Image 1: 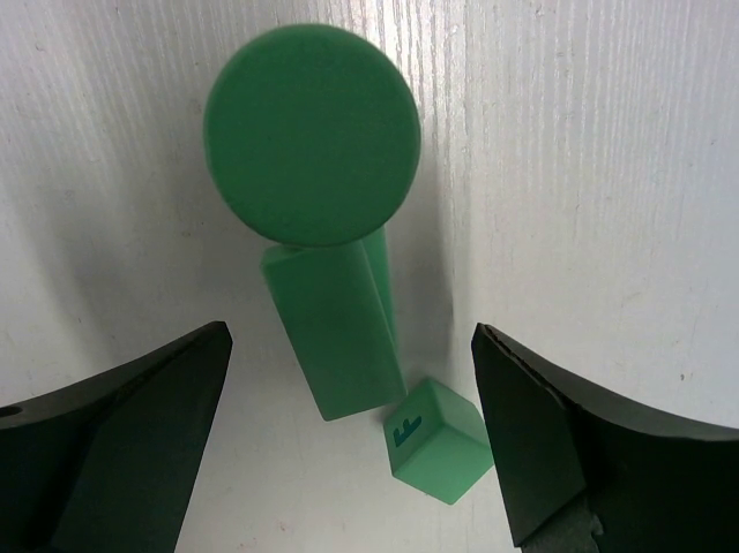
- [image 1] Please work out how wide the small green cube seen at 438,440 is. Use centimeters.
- 4.0 cm
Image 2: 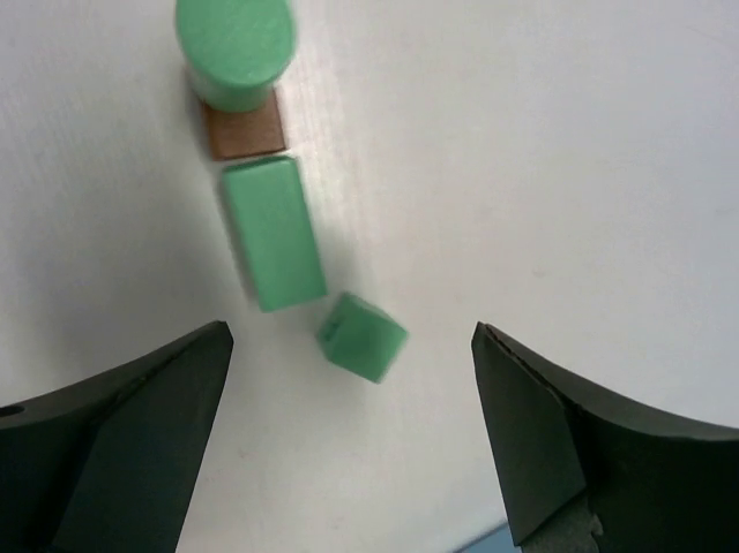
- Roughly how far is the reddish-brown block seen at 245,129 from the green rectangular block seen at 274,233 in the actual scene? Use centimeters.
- 4.1 cm
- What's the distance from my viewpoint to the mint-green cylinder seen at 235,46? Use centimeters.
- 11.0 cm
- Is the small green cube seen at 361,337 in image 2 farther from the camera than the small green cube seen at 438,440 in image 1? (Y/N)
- Y
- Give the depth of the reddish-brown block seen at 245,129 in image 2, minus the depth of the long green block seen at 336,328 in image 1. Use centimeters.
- 3.3 cm
